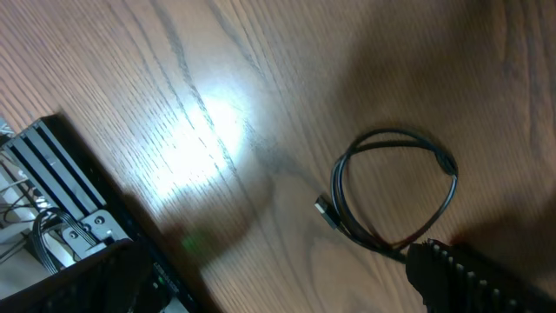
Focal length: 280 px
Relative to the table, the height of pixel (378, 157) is 0 cm.
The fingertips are 19 cm off the table.
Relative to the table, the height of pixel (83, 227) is 3 cm.
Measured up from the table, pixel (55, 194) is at 2 cm.
